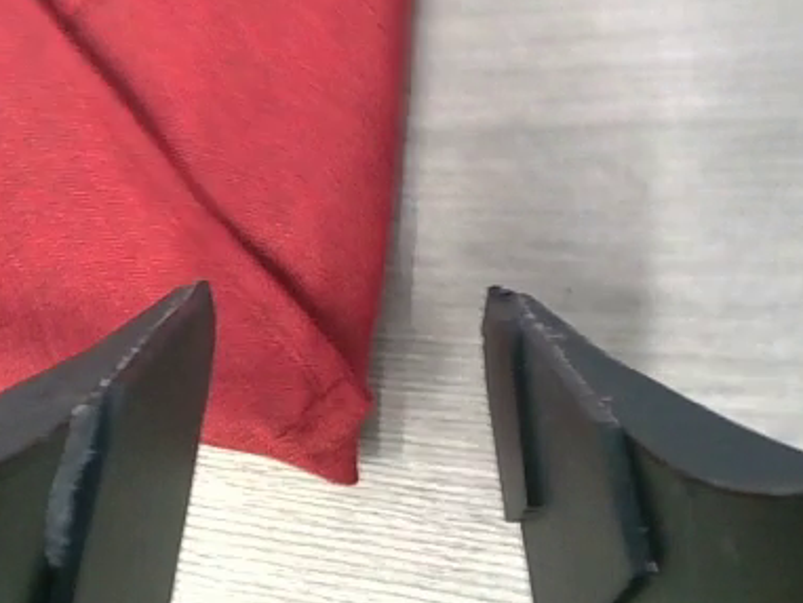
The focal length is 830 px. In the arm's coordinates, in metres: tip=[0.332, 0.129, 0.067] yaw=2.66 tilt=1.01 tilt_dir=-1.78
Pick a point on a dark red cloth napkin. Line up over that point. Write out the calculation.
Dark red cloth napkin: at (76, 60)
Spot straight below the gripper: (441, 307)
Error right in the image ≈ -0.105 m
Error up in the image ≈ 0.068 m
Image right, in the arm's axes = (cos(yaw), sin(yaw)) = (cos(2.66), sin(2.66)) = (-0.886, 0.463)
Image up, in the arm's axes = (-sin(yaw), cos(yaw)) = (-0.463, -0.886)
Move = error right * image right + error up * image up = -0.105 * (-0.886, 0.463) + 0.068 * (-0.463, -0.886) = (0.062, -0.109) m
New position = tip + move = (0.332, 0.129) + (0.062, -0.109) = (0.394, 0.020) m
Distance to move = sqrt(0.062^2 + (-0.109)^2) = 0.125 m
Lined up before the move (within 0.02 m)? 0.125 >= 0.02, so no
